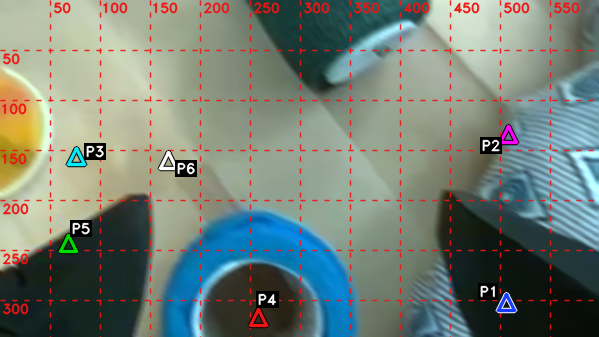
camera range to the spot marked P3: 18.2 cm
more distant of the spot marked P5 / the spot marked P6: the spot marked P6
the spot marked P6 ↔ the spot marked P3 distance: 3.1 cm
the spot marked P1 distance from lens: 8.8 cm
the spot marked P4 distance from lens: 17.9 cm
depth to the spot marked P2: 16.7 cm
